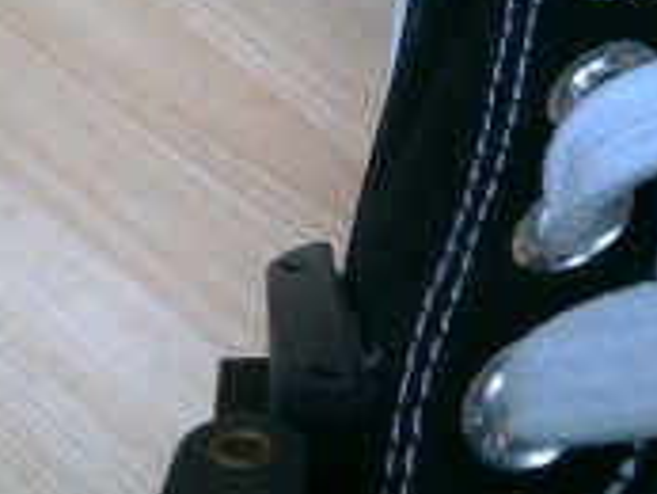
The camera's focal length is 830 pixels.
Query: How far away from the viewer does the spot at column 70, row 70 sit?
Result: It's roughly 17.6 cm from the lens.
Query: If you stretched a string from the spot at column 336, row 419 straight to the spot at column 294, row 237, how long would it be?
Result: The distance is about 8.1 cm.
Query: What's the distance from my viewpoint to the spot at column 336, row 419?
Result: That's 7.9 cm.
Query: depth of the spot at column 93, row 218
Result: Its depth is about 17.0 cm.
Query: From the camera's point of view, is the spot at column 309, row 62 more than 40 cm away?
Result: No.
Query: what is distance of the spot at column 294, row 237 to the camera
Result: 15.8 cm or so.
